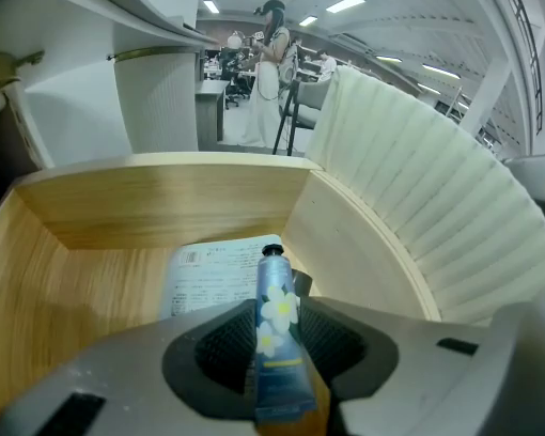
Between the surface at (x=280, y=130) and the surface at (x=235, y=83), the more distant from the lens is the surface at (x=235, y=83).
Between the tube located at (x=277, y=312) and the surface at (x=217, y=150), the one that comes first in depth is the tube located at (x=277, y=312).
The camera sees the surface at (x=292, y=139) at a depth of 95 centimetres.
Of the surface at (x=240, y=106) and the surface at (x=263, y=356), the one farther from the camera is the surface at (x=240, y=106).
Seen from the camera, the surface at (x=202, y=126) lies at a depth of 127 centimetres.
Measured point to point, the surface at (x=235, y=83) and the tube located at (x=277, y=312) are 416 centimetres apart.
